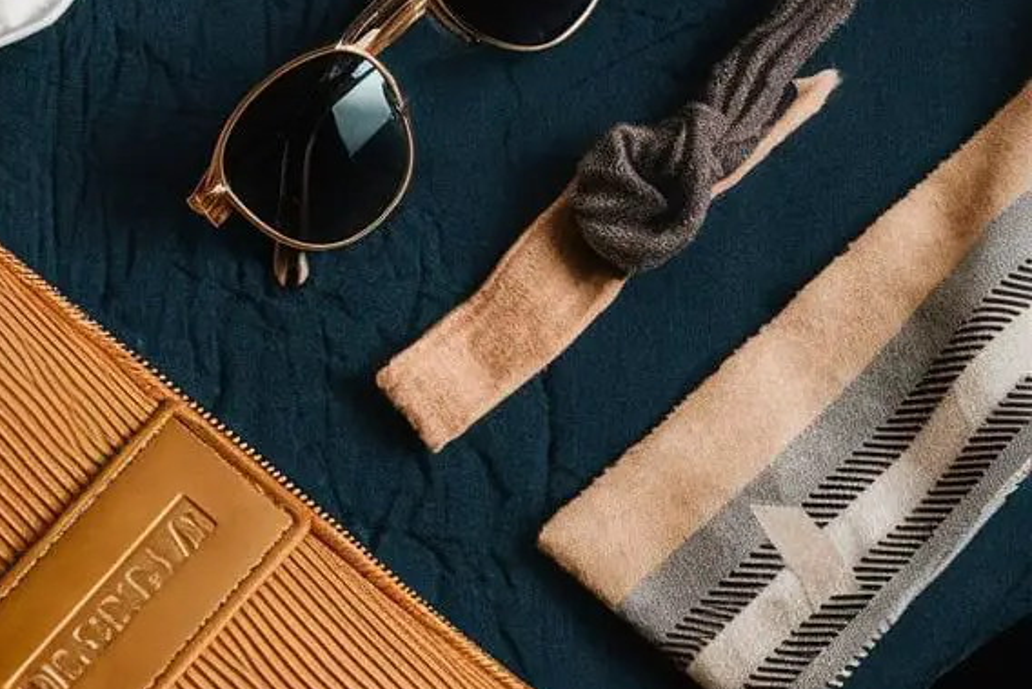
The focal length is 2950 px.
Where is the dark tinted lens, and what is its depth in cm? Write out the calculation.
Location: (320, 149)
Edge pixels: (267, 224), (378, 69)
Apparent size = sqrt((378 - 267)^2 + (224 - 69)^2) = 191 px
Physical size ≈ 5.4 cm
Distance = focal length * physical size / apparent size = 2950 * 5.4 / 191 = 83.4 cm
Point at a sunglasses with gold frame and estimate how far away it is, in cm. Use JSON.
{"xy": [347, 89], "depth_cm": 83.8}
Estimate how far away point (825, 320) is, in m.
0.837
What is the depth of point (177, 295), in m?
0.835
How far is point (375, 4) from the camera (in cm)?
85.2
